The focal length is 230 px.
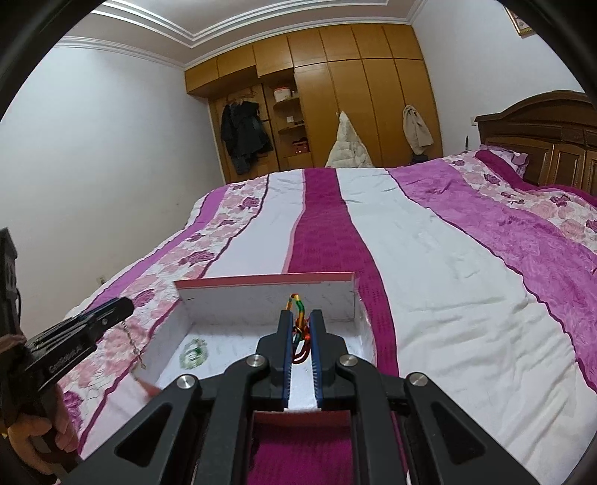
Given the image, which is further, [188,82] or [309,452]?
[188,82]

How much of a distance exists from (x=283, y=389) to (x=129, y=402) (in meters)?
0.304

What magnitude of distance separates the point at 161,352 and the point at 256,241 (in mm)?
444

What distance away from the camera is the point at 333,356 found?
0.083 m

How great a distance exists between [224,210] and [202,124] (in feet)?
7.824

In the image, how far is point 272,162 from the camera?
293.0 centimetres

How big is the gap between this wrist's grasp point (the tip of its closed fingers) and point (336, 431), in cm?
13.6

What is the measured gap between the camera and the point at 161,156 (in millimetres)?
1876

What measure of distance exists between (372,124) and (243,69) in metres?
1.692

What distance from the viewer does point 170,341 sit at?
291 mm

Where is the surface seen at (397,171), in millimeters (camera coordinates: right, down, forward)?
(531, -471, 1090)

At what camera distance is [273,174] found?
125.0cm

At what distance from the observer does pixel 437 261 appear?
0.390 m

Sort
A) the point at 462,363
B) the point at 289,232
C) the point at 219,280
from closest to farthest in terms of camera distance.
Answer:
the point at 462,363, the point at 219,280, the point at 289,232

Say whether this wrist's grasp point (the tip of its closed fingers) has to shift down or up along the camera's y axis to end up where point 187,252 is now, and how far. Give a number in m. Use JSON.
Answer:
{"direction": "up", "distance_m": 0.061}

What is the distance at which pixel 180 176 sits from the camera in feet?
7.218

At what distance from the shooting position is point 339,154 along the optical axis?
222.9 centimetres

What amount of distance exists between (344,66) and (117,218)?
8.903 ft

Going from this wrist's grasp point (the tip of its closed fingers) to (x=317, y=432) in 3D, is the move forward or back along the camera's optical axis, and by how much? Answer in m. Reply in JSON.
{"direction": "forward", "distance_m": 0.043}

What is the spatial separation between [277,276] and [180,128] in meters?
2.808

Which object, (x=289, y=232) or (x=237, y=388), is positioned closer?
(x=237, y=388)

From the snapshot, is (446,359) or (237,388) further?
(446,359)

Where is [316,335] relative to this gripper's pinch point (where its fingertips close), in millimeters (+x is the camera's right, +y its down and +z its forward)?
(7, -3, -32)

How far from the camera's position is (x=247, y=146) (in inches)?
107.52

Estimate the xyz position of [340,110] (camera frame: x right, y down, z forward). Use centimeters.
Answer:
(45.2, -163.7, 210.5)

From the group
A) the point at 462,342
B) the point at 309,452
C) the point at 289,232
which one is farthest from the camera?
the point at 289,232

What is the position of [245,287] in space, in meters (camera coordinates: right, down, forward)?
(-0.073, 0.039, 0.306)
